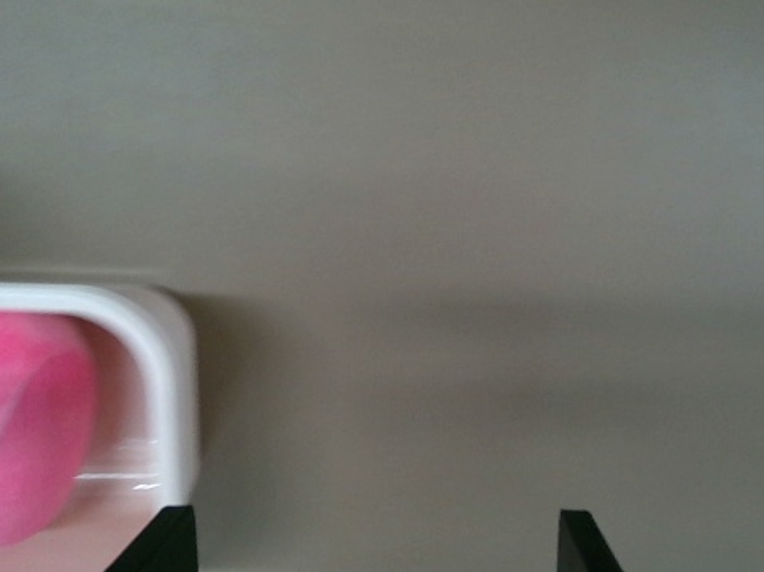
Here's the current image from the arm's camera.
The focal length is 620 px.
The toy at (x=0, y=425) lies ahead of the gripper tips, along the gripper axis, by 25.0 centimetres.
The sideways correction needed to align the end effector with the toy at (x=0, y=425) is 27.7 centimetres left.
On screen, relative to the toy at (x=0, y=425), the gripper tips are lower.
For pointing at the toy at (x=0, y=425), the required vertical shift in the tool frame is down.
